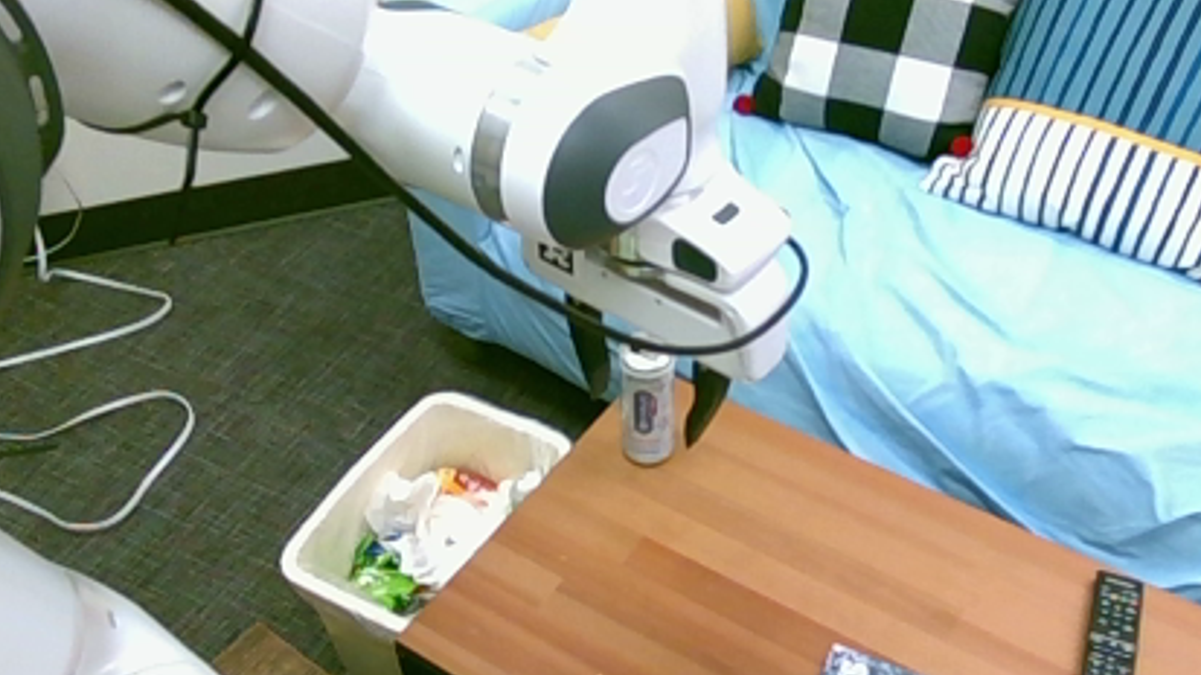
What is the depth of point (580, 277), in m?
0.79
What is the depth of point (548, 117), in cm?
56.2
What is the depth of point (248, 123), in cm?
37.3
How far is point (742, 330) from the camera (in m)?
0.70
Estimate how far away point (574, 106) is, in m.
0.56
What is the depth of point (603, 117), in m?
0.56
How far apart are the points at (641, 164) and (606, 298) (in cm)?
20.4
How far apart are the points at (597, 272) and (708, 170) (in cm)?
12.4
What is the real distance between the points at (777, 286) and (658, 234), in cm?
8.2
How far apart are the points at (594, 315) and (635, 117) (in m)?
0.26
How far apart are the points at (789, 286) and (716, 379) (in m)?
0.09
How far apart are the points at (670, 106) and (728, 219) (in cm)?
11.3
